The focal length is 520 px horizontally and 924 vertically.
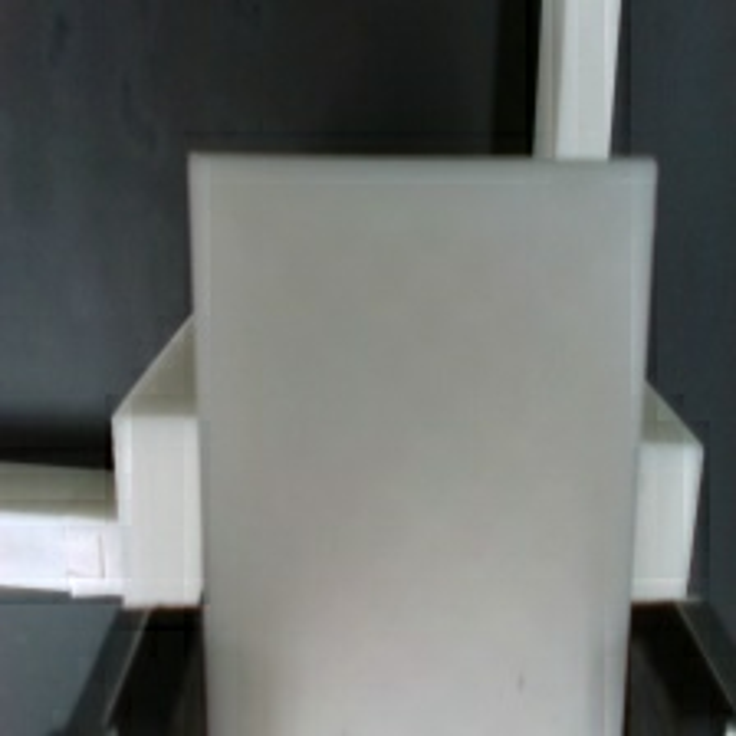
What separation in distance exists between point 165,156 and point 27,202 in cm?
6.4

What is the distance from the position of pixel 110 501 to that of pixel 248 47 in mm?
129

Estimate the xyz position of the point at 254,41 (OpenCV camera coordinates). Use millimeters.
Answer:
(-50, -77, 221)

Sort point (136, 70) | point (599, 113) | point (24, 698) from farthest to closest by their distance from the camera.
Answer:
1. point (24, 698)
2. point (136, 70)
3. point (599, 113)

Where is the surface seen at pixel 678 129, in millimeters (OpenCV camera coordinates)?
(132, -57, 225)

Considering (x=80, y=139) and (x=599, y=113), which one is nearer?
(x=599, y=113)

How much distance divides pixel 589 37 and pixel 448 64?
0.185ft

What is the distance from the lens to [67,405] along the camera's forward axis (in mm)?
246

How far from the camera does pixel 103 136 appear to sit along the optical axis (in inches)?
8.94

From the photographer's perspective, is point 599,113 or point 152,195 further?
point 152,195

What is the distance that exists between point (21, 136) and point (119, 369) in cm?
7.0

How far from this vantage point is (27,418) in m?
0.247

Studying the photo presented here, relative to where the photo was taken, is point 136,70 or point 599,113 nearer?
point 599,113

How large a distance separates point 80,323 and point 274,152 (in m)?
0.101

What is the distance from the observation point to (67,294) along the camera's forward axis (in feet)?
0.781

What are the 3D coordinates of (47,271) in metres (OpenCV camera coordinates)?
(-0.148, -0.023, 0.236)

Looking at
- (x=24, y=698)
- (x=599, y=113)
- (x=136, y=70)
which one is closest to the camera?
(x=599, y=113)

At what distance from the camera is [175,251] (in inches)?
9.25

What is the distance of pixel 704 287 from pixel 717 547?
7.6cm

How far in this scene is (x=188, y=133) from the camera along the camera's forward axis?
227 millimetres

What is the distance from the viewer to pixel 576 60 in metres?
0.193

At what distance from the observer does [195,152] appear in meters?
0.228

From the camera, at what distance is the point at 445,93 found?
224 millimetres
